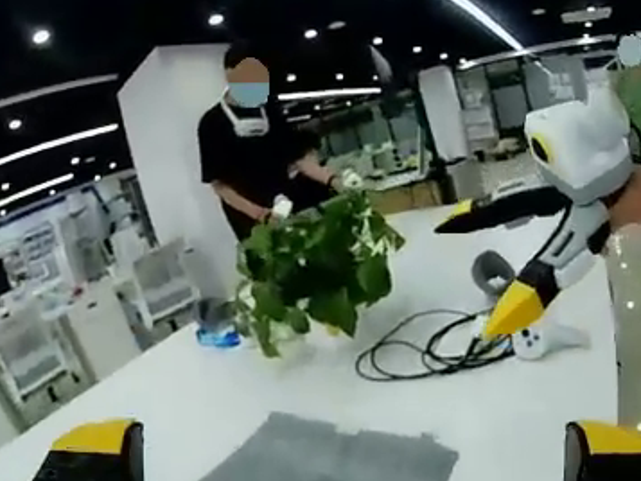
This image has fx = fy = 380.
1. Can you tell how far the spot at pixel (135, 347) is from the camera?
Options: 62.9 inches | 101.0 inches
101.0 inches
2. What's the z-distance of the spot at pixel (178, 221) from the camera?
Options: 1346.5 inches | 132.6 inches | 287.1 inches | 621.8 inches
132.6 inches
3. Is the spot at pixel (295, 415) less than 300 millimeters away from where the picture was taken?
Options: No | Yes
No
